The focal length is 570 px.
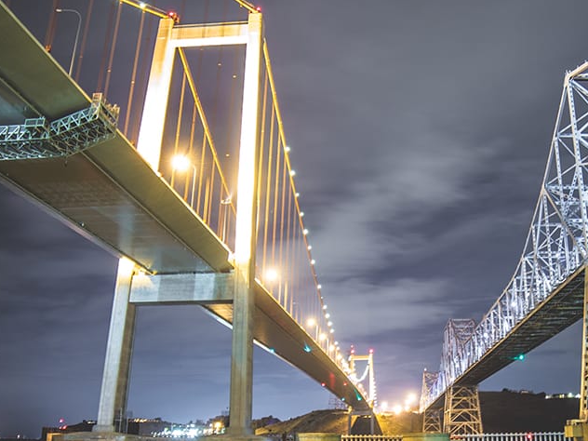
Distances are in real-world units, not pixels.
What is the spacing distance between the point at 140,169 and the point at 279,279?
25399 millimetres

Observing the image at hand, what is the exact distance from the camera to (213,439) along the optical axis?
28.8m

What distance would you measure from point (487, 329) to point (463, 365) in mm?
8525

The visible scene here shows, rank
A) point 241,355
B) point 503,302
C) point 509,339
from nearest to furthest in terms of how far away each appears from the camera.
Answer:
point 241,355
point 509,339
point 503,302

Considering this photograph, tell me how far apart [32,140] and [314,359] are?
35.4 metres

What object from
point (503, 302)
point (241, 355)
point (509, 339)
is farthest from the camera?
point (503, 302)

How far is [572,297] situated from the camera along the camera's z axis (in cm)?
3332

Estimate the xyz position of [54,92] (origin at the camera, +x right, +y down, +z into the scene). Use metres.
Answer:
(-7.30, -3.92, 20.37)

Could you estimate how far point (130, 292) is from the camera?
34419 mm

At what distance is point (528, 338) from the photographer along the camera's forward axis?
44.5 metres

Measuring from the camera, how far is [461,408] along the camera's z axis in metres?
64.2

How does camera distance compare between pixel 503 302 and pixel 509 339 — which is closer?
pixel 509 339

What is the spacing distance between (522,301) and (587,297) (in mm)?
20046

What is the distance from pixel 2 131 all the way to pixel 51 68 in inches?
160

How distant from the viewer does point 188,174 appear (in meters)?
42.6

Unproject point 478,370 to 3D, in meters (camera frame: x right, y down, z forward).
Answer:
(19.62, 15.87, 56.41)

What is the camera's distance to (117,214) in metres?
28.4

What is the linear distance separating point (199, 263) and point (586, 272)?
21051mm

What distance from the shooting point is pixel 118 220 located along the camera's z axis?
28.9 meters

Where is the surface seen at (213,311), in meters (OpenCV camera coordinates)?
(-5.18, 6.57, 41.36)

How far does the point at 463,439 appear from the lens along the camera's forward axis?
39.5 metres

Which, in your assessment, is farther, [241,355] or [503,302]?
[503,302]
